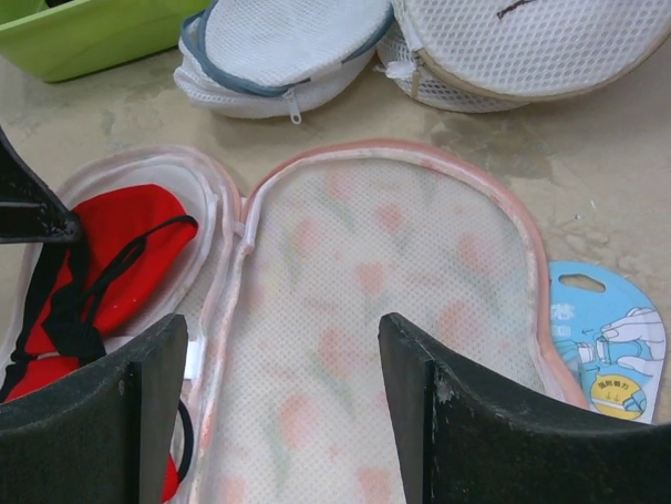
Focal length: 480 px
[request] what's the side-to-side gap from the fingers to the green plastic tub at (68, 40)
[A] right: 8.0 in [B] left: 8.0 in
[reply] B
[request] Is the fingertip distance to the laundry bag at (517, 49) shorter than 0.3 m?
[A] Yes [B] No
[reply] A
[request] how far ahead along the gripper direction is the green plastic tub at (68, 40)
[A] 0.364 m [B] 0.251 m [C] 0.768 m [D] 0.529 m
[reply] A
